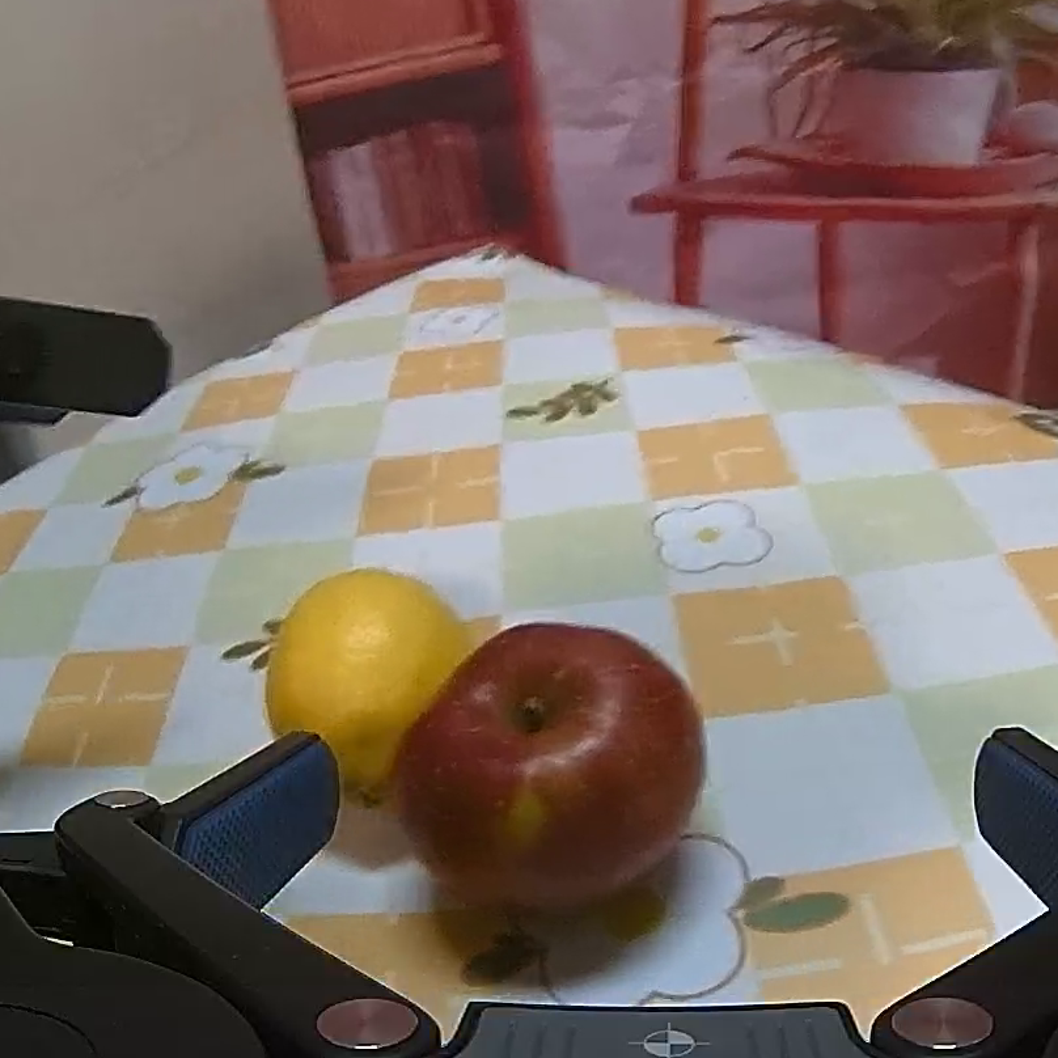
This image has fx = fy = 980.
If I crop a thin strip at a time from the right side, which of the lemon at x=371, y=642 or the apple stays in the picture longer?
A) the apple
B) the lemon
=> B
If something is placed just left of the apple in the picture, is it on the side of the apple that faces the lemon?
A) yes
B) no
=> A
